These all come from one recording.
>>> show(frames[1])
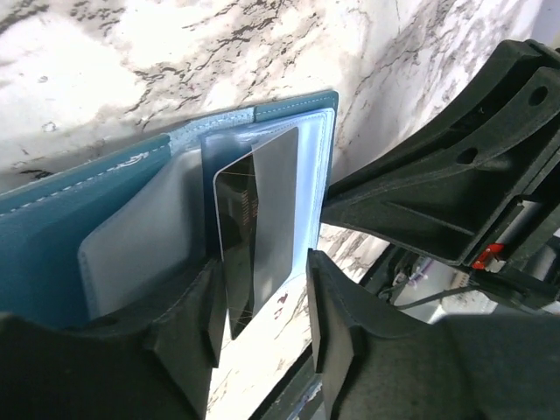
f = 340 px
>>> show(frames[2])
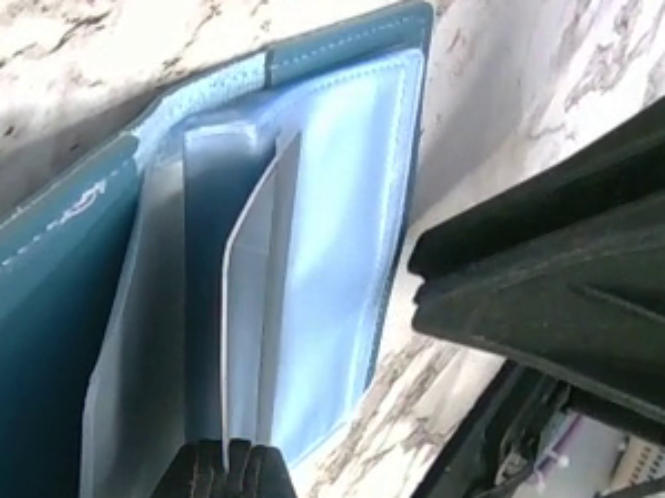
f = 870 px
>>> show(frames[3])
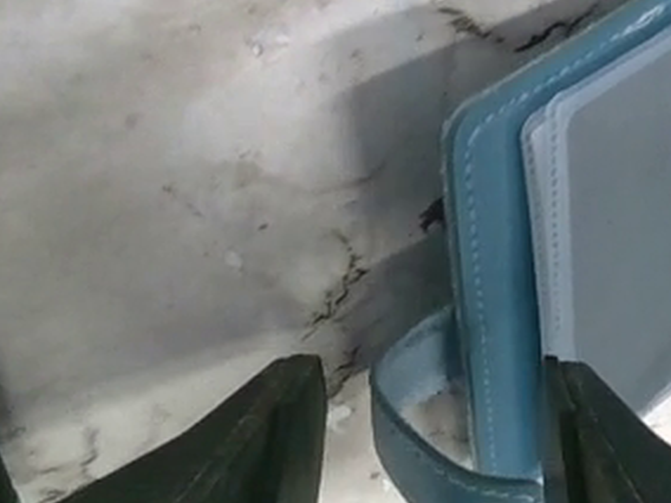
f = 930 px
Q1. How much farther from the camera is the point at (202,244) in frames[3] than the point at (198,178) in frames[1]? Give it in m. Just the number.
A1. 0.03

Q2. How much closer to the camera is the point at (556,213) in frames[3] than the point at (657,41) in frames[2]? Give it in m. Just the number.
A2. 0.26

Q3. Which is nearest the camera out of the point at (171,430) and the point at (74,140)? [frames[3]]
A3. point at (74,140)

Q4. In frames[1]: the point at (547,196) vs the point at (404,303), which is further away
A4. point at (404,303)

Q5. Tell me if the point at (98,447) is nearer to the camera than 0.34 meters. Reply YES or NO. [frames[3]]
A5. YES

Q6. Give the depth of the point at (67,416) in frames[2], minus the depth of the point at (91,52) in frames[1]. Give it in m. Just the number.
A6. 0.04

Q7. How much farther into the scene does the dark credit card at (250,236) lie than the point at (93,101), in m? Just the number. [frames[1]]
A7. 0.05

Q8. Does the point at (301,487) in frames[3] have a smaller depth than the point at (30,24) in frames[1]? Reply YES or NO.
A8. NO

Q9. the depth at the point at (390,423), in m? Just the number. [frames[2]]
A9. 0.28

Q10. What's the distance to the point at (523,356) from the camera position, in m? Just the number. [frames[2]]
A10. 0.21

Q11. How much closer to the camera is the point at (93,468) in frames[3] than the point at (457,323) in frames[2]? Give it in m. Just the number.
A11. 0.04

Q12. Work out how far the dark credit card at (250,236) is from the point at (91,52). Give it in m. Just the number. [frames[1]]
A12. 0.08

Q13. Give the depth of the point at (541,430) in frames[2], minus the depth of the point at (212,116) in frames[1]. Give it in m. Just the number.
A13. 0.35

